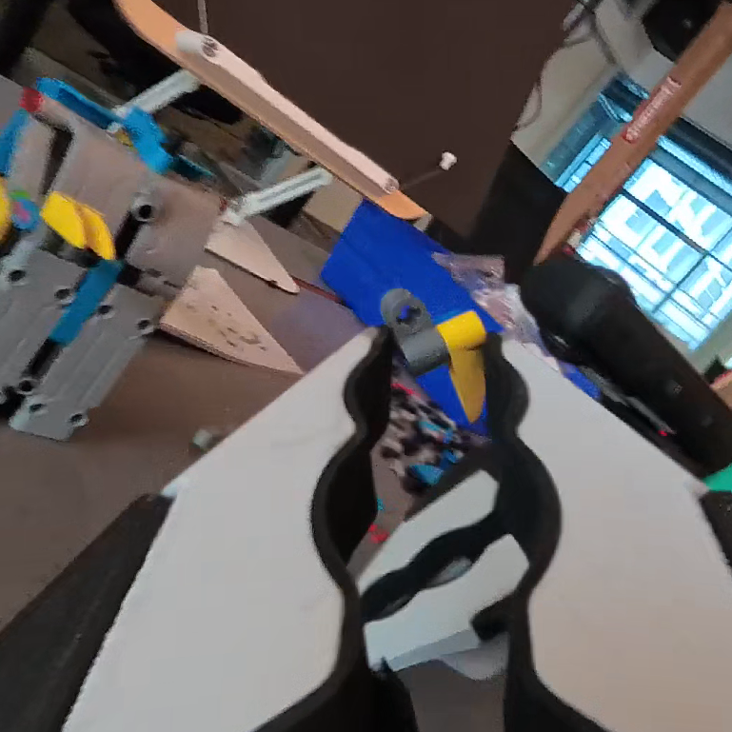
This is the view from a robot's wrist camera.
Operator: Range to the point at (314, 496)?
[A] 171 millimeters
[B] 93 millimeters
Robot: B
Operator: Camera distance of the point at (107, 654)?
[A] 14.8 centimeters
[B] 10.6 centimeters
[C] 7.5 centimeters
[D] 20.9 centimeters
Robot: C
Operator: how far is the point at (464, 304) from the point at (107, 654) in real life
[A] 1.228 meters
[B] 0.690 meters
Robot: B
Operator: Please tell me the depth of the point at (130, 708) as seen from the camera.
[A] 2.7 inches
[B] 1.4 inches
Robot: A
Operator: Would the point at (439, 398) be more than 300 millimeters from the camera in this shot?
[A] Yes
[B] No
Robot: A
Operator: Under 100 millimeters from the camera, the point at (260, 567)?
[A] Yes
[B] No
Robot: A
